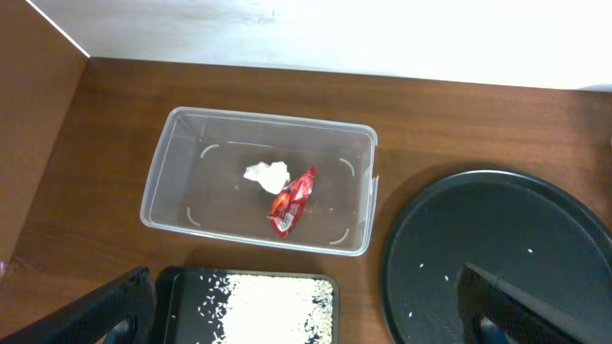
the red wrapper max extent (centimetres) ... 11.3
width across the red wrapper (centimetres) ... 4.6
the white tissue scrap aperture needed (centimetres) ... 5.8
estimated depth of the red wrapper (centimetres) ... 49.3
